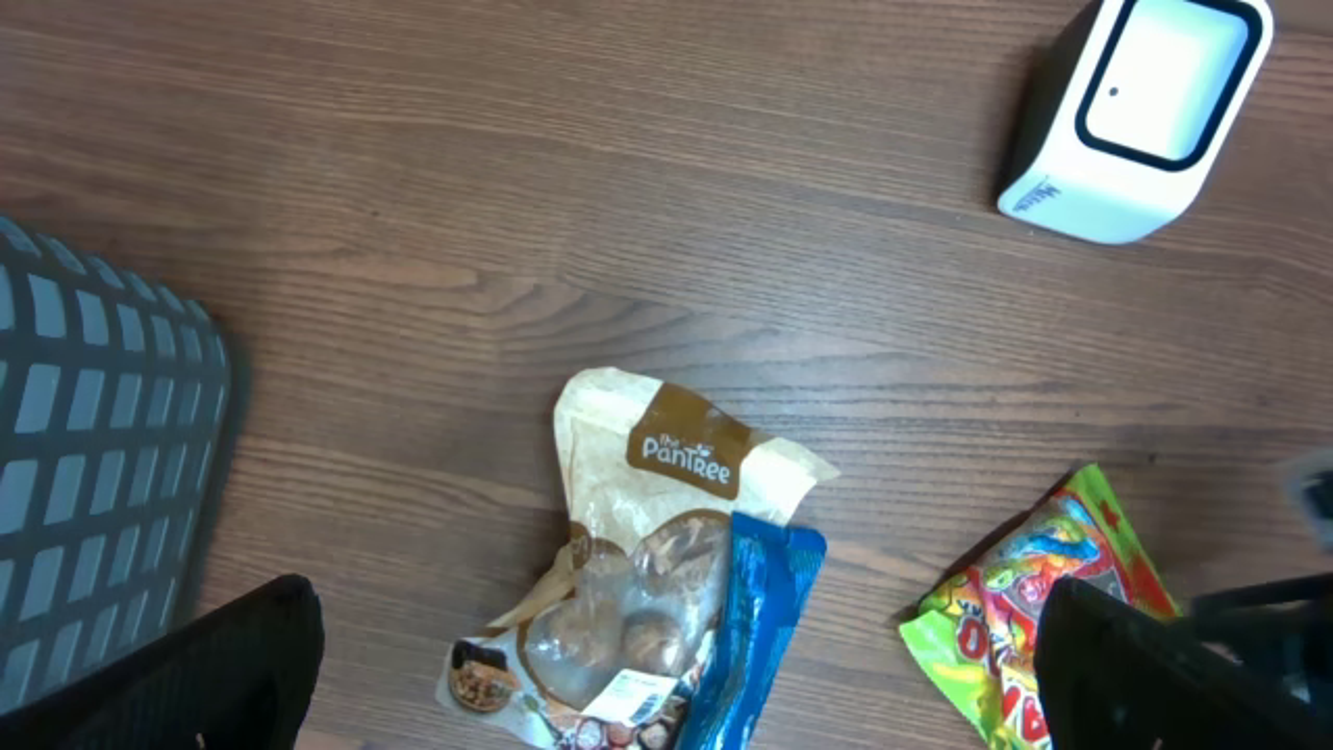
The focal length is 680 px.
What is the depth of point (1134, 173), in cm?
36.2
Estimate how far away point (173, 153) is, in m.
0.416
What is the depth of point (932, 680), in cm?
40.5
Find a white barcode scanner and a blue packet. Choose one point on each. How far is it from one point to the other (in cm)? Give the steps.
White barcode scanner: pixel (1146, 76), depth: about 35.3 cm
Blue packet: pixel (775, 553), depth: about 37.8 cm
Gap in the image plane: about 32.1 cm
Depth gap = 37.8 - 35.3 = 2.5 cm
Distance = sqrt(gap in the image plane^2 + depth gap^2) = sqrt(32.1^2 + 2.5^2) = 32.2 cm
